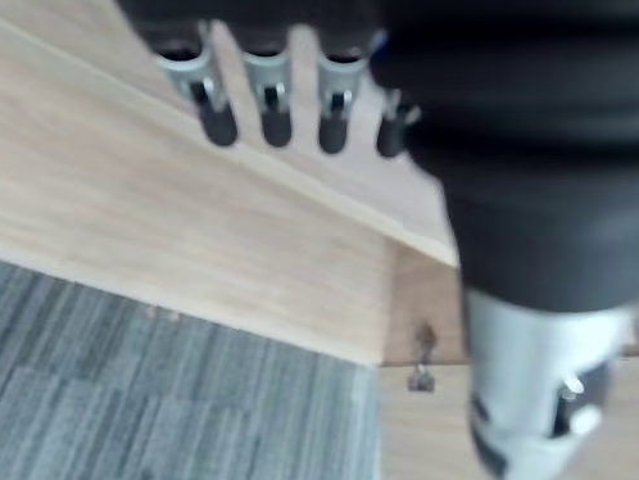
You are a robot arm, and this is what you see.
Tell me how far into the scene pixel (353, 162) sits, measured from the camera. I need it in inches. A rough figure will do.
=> 9 inches
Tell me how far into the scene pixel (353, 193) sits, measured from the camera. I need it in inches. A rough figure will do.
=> 9 inches
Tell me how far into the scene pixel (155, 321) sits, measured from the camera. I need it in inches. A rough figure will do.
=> 23 inches
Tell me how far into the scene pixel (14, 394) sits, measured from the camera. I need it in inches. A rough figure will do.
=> 19 inches
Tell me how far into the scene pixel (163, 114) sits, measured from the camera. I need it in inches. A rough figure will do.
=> 8 inches
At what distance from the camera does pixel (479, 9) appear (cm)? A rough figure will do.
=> 4 centimetres
